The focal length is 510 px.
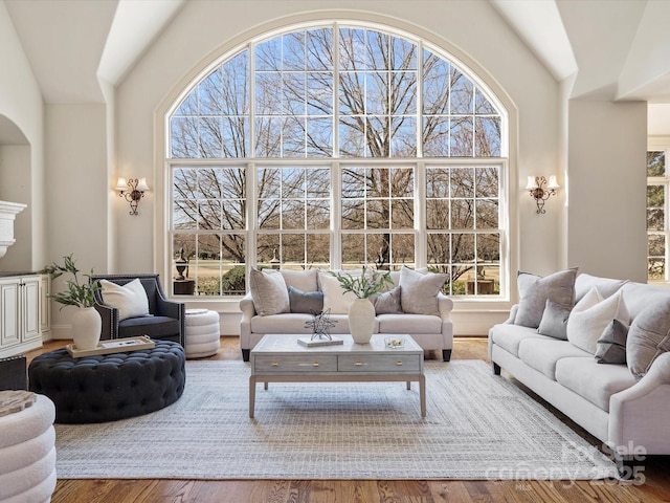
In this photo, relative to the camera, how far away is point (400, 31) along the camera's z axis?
6.71 meters

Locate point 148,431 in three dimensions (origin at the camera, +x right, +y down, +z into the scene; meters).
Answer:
(-1.20, 1.16, 3.25)

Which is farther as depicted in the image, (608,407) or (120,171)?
(120,171)

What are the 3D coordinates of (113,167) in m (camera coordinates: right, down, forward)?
(-2.90, -1.10, 6.62)

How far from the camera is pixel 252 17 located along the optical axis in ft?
21.8

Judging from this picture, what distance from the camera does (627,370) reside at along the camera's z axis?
115 inches

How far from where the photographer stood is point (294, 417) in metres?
3.53

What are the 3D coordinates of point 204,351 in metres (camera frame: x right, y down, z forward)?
(-1.41, 1.08, 5.48)

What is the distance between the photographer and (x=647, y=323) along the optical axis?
2.82 meters

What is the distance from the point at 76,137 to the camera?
6.50m

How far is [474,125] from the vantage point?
6.82 m

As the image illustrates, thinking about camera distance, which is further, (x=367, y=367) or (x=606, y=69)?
(x=606, y=69)

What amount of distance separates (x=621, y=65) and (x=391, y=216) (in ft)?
10.6

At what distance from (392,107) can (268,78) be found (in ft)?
5.66

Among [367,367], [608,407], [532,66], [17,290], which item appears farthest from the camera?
[532,66]

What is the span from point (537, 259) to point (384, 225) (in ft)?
6.70

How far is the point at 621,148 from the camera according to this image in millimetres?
6254

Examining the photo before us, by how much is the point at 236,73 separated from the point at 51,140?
2530 mm

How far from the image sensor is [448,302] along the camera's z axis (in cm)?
538

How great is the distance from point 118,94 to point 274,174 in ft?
7.55

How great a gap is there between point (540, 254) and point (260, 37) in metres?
4.69

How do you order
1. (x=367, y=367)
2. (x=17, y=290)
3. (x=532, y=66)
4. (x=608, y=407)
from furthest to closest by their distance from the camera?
(x=532, y=66), (x=17, y=290), (x=367, y=367), (x=608, y=407)

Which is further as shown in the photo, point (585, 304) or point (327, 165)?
point (327, 165)
